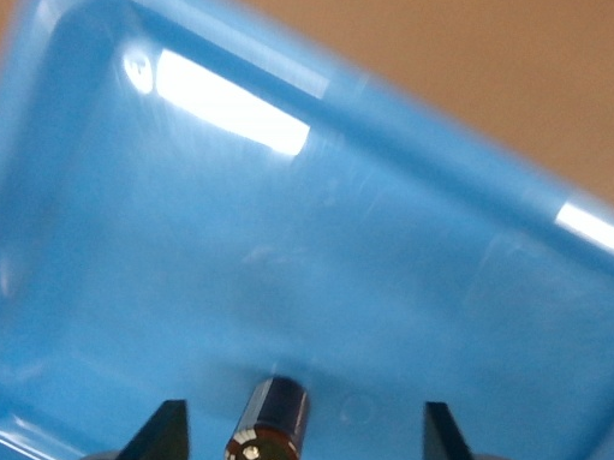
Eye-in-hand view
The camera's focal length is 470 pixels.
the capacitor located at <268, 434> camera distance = 6.8 inches
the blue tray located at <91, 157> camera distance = 8.4 inches
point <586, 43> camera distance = 7.4 inches
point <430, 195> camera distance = 7.9 inches
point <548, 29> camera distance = 7.4 inches
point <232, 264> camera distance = 8.4 inches
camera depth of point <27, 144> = 7.8 inches
